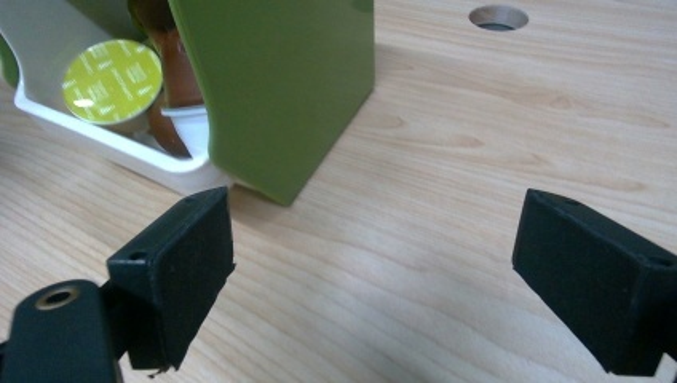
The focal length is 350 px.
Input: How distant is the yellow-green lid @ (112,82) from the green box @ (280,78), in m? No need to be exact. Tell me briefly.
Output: Measured point to point, the green box @ (280,78) and the yellow-green lid @ (112,82) are 0.11 meters apart.
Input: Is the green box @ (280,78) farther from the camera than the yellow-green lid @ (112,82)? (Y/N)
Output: N
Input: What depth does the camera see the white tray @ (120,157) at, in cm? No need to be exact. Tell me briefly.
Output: The distance from the camera to the white tray @ (120,157) is 15 centimeters.
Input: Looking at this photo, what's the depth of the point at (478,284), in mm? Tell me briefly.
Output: From where the picture was taken, the point at (478,284) is about 156 millimeters away.
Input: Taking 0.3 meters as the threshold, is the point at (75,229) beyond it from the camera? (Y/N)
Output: N
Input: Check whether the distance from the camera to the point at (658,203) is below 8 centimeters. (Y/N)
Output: N
